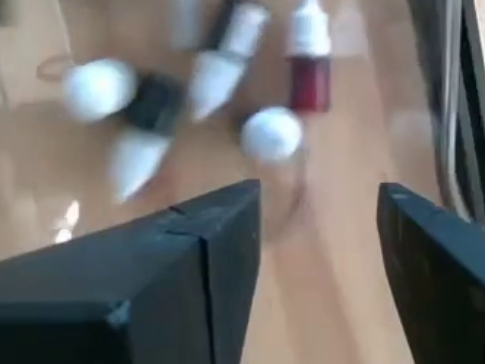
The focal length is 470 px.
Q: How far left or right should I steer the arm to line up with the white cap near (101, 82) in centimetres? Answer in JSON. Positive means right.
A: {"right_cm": -6.9}
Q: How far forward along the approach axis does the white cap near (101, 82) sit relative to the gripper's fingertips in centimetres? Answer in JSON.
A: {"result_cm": 5.2}
